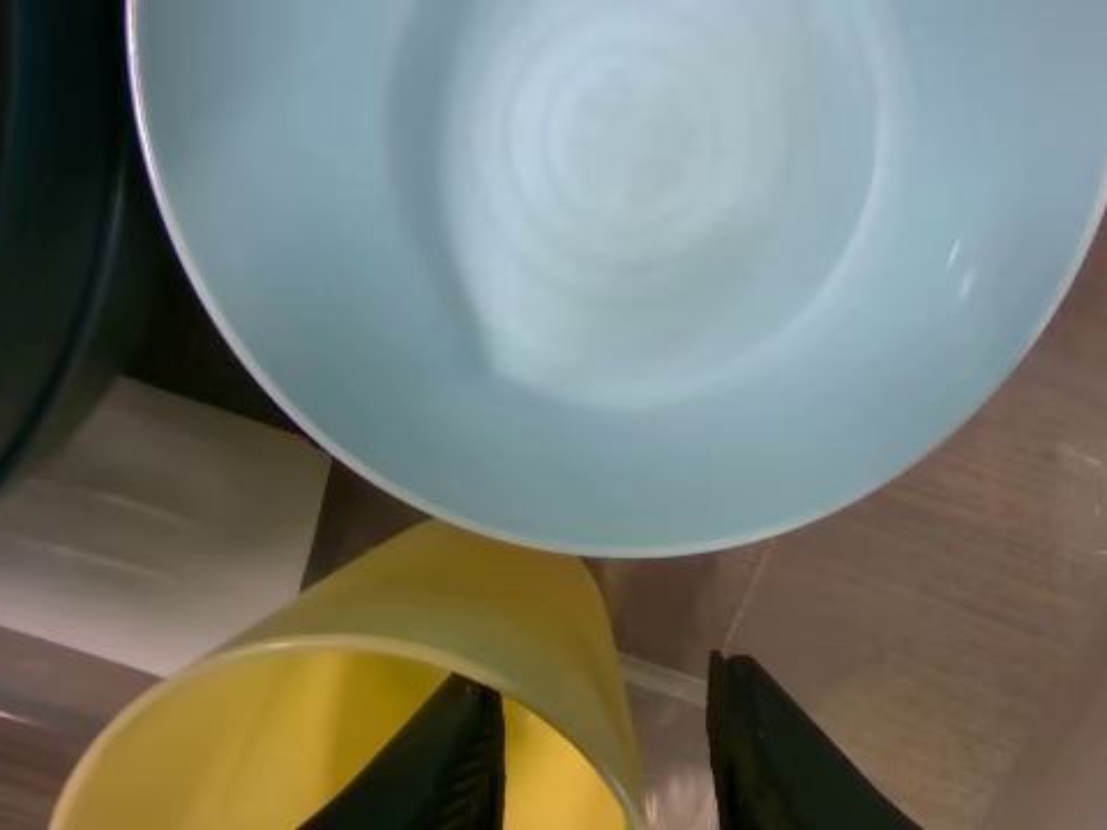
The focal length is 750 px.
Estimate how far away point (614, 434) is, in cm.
13.0
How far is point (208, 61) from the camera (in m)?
0.094
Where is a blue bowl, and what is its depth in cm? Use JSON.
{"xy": [635, 252], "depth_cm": 13.8}
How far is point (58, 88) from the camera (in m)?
0.088
